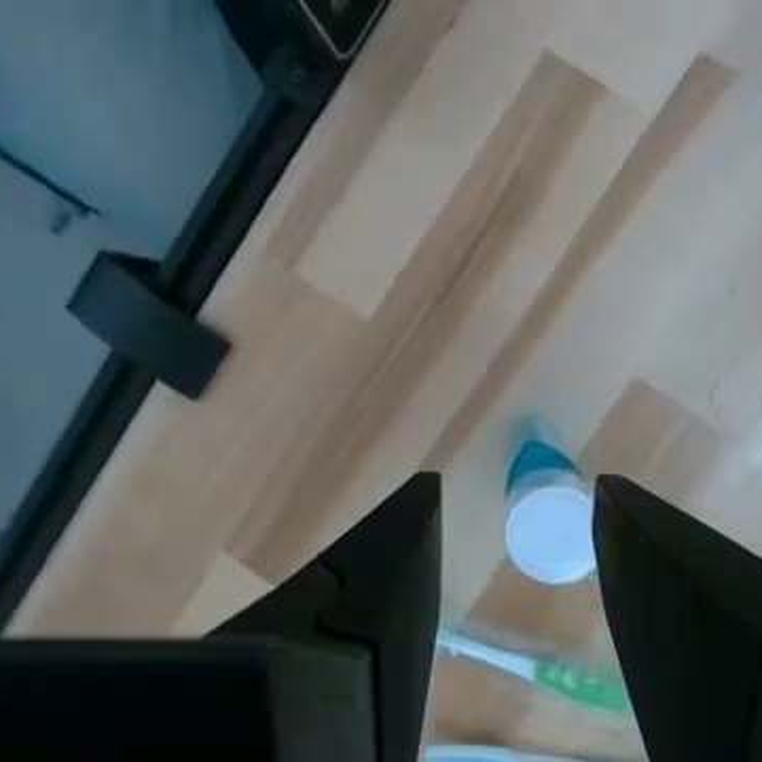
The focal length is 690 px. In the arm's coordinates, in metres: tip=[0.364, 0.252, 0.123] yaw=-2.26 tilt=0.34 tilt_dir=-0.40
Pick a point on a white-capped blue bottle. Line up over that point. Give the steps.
White-capped blue bottle: at (553, 532)
Going straight down, the gripper lands at: (521, 425)
Gap right in the image ≈ 0.008 m
Gap up in the image ≈ -0.016 m
Image right, in the arm's axes = (cos(yaw), sin(yaw)) = (cos(-2.26), sin(-2.26)) = (-0.636, -0.772)
Image up, in the arm's axes = (-sin(yaw), cos(yaw)) = (0.772, -0.636)
Move = gap right · image right + gap up · image up = 0.008 · (-0.636, -0.772) + (-0.016) · (0.772, -0.636) = (-0.017, 0.004) m
Target = tip + move = (0.364, 0.252) + (-0.017, 0.004) = (0.347, 0.256) m
Distance to move = √((-0.017)² + 0.004²) = 0.017 m
Already lined up (within 0.02 m)? 0.017 < 0.02, so yes
